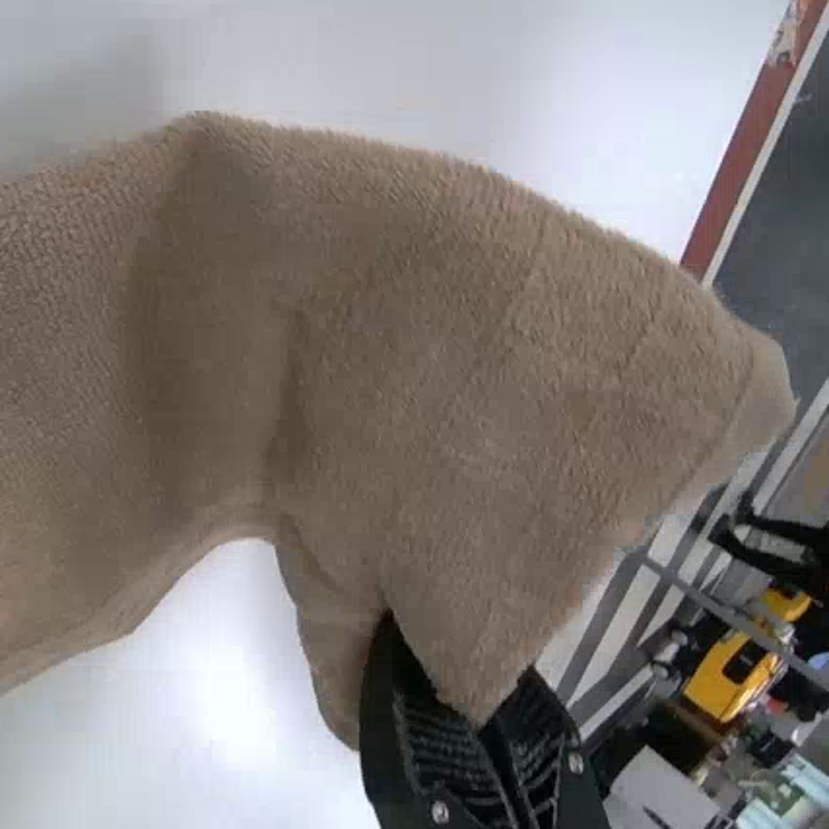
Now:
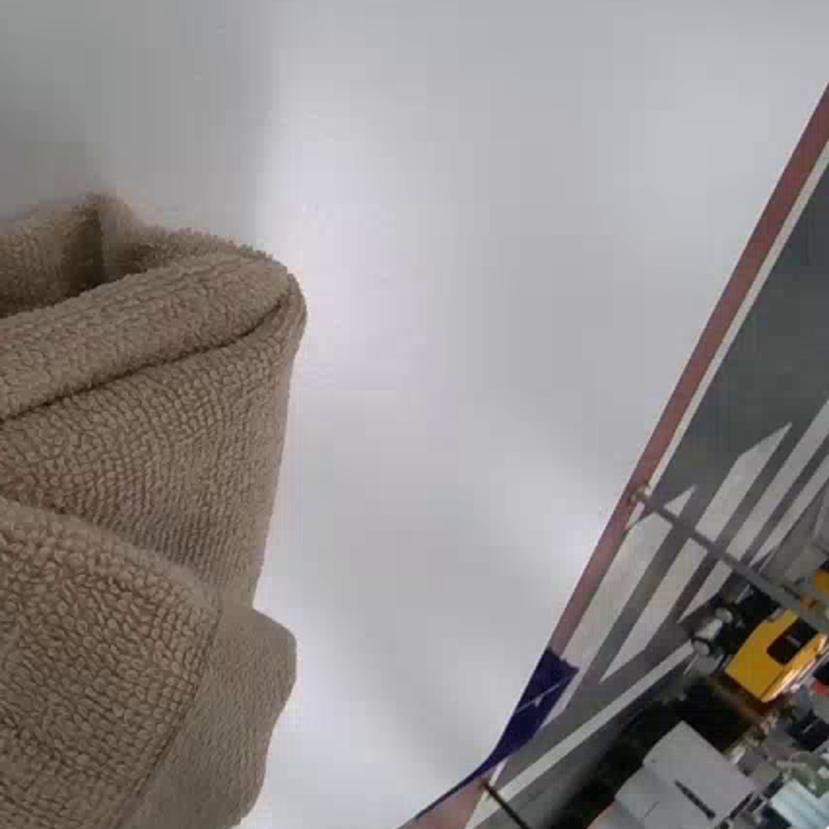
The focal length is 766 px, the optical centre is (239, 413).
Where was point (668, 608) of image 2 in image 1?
[627, 632]
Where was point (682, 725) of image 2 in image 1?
[646, 749]
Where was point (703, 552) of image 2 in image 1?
[656, 577]
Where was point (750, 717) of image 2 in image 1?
[711, 737]
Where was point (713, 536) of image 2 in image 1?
[664, 561]
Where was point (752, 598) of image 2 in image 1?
[704, 621]
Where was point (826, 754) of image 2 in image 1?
[784, 771]
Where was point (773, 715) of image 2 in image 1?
[733, 734]
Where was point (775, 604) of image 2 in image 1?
[726, 626]
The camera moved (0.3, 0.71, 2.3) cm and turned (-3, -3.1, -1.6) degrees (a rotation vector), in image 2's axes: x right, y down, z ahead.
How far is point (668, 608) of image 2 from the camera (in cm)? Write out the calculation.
Match in image 1: (627, 632)
Lens distortion: small
Without the rotation = (627, 632) rotated by (3, 3.1, 1.6) degrees = (669, 606)
Disparity in y = 606 - 608 = -2 px, too small to triangulate
Estimated depth ≈ 516.4 cm
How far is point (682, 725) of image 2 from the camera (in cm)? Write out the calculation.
Match in image 1: (646, 749)
Lens distortion: small
Without the rotation = (646, 749) rotated by (3, 3.1, 1.6) degrees = (682, 723)
Disparity in y = 723 - 725 = -2 px, too small to triangulate
Estimated depth ≈ 720.1 cm
